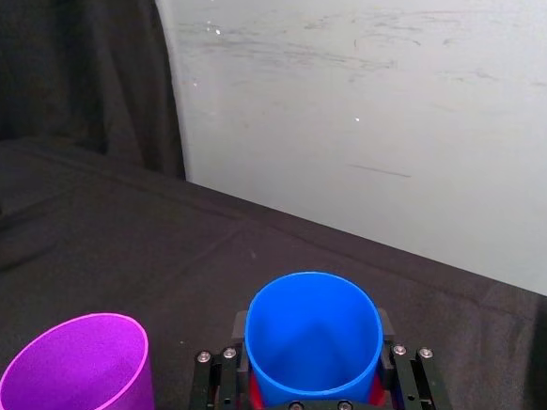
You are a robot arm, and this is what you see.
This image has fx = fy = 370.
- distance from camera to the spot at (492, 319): 11.7 inches
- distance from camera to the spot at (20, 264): 15.2 inches
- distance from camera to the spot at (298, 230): 16.7 inches
